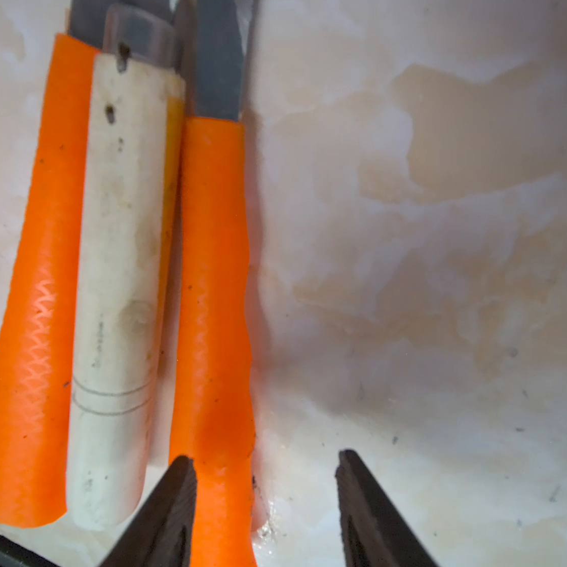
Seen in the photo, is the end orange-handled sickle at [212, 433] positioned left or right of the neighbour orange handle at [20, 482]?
Right
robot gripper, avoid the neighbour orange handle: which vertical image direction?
Up
